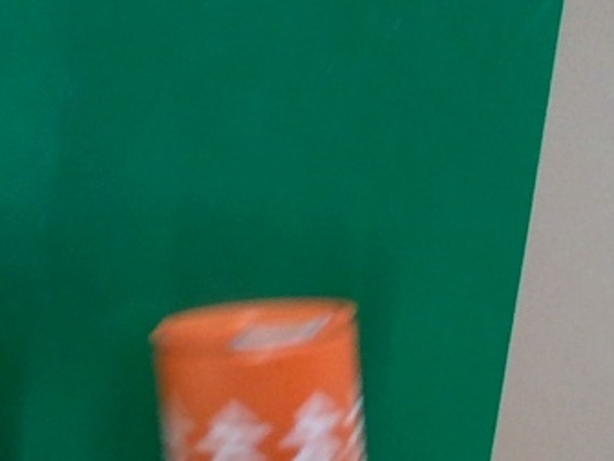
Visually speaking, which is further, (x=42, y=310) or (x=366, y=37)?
(x=366, y=37)

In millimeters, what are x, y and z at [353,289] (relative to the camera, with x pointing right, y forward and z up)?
(12, 187, -16)

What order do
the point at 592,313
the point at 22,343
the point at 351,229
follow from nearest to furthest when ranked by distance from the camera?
the point at 22,343 → the point at 351,229 → the point at 592,313

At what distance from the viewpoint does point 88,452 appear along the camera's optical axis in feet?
0.536

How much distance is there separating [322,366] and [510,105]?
9.9 centimetres

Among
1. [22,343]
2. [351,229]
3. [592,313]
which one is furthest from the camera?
[592,313]

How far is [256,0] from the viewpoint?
0.178 m

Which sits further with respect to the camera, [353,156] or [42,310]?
[353,156]

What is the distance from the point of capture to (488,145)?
0.199 m

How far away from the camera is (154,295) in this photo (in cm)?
16.9

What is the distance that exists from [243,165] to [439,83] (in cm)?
5.7

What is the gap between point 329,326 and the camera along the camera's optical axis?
0.482 feet

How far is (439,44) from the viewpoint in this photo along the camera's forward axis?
194 millimetres

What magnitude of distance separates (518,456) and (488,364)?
4.45 inches

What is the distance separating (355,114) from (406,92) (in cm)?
1.5

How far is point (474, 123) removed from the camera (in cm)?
19.8

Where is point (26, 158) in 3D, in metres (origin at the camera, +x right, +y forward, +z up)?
(-0.064, 0.159, 0.017)

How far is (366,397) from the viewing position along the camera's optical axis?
18.8 cm

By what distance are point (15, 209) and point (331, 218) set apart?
0.078 m

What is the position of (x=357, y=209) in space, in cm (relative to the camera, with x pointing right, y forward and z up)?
(1.2, 18.7, 0.5)

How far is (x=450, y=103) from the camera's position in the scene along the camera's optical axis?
0.195 meters

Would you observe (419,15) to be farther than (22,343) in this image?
Yes

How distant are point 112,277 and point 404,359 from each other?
0.264 ft
